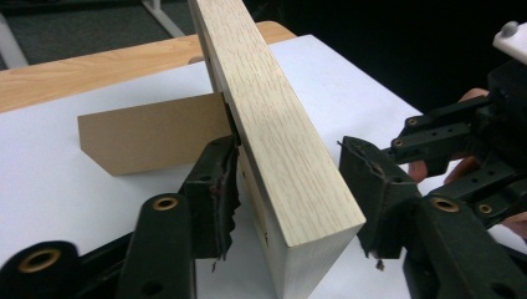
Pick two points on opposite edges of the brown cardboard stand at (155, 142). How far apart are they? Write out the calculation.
Physical size ≈ 6.0 cm
Endpoints: (149, 103), (160, 168)
Size in the image = √((160 - 149)² + (168 - 103)²) = 66 px
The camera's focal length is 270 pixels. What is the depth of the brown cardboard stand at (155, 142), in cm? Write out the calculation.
Depth = focal length × physical size / size in the image = 270 × 6.0 / 66 = 24.5 cm
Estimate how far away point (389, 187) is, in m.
0.07
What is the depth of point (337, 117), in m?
0.40
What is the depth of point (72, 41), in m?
1.34
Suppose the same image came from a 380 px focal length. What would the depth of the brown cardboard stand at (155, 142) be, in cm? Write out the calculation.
Depth = focal length × physical size / size in the image = 380 × 6.0 / 66 = 34.5 cm
